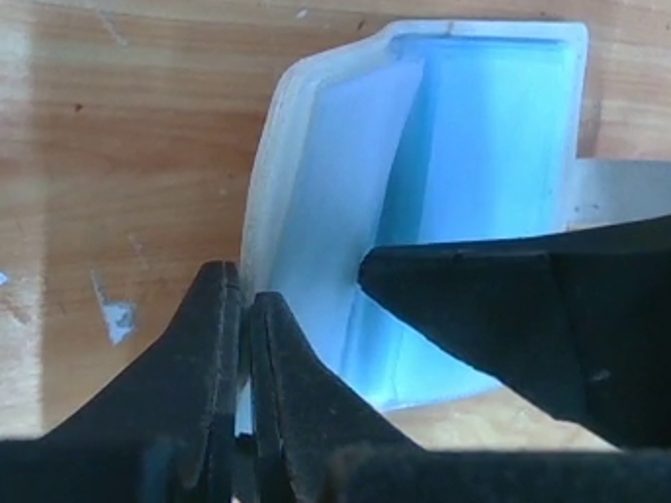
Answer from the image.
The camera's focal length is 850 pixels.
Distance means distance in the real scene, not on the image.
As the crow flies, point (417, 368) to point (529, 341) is 4.4 centimeters.
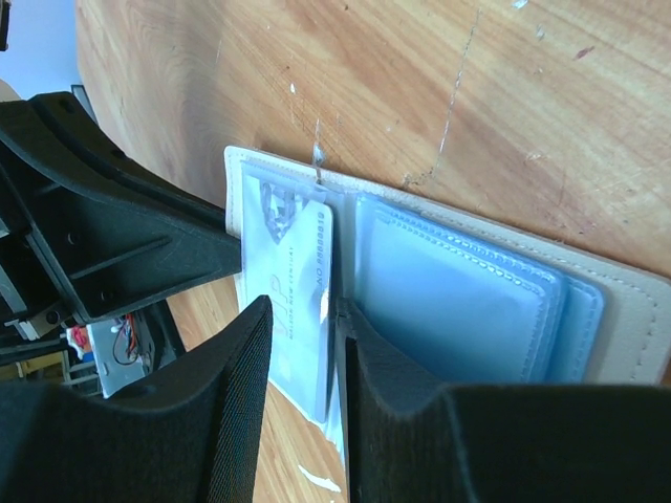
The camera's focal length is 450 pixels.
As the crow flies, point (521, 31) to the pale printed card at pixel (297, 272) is 10.3 centimeters.
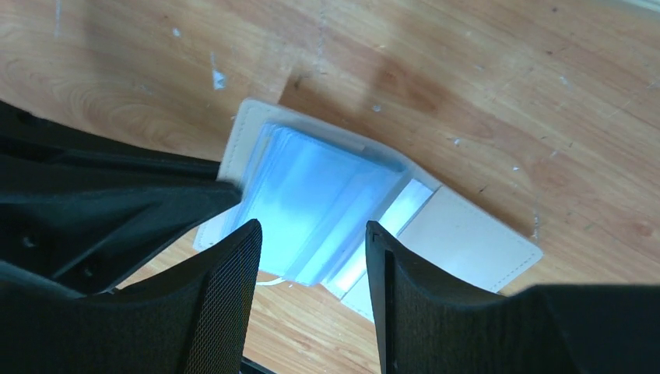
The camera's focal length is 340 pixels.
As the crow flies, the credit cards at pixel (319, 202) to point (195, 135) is 8.4 centimeters.
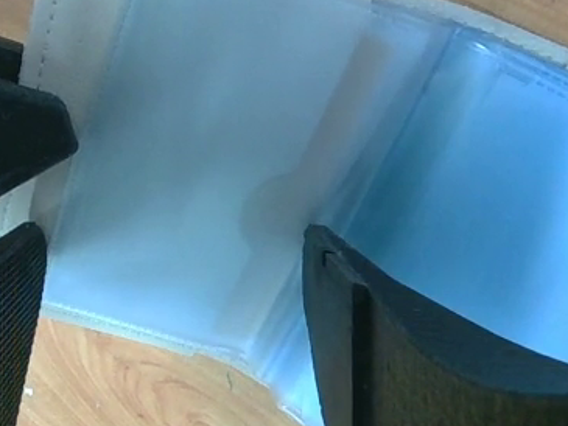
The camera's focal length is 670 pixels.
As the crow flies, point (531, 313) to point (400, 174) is 3.9 centimeters.
